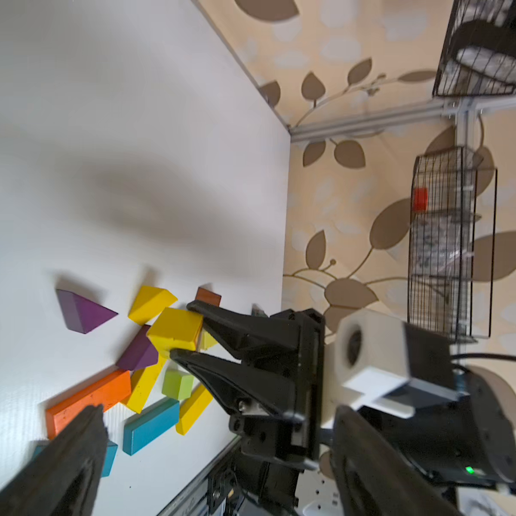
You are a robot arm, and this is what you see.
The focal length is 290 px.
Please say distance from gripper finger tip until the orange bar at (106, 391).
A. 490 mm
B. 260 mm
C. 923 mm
B. 260 mm
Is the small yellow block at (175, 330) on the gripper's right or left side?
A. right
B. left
B. left
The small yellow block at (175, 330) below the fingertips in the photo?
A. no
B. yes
A. no
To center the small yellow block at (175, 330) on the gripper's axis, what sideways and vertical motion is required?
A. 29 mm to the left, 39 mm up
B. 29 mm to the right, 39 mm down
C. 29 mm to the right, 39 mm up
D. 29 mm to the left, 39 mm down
D. 29 mm to the left, 39 mm down
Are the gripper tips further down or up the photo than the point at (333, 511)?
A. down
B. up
B. up
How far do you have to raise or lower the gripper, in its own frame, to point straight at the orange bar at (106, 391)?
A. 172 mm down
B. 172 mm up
A. 172 mm down
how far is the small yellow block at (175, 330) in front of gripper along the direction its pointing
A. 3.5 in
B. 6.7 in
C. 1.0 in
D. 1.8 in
A. 3.5 in
